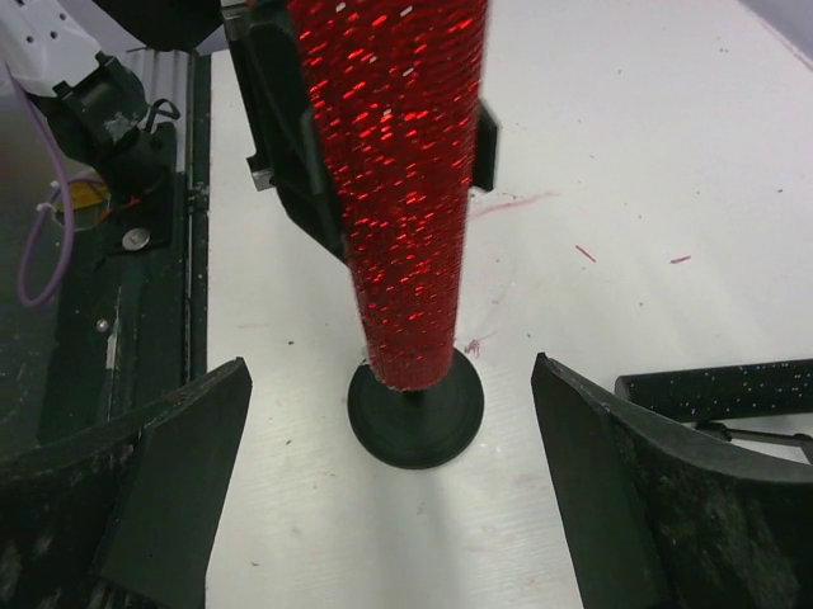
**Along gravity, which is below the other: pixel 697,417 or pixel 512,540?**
Pixel 512,540

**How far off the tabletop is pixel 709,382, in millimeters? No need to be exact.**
34mm

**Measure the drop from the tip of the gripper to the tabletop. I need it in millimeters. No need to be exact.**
253mm

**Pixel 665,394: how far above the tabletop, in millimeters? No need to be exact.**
34mm

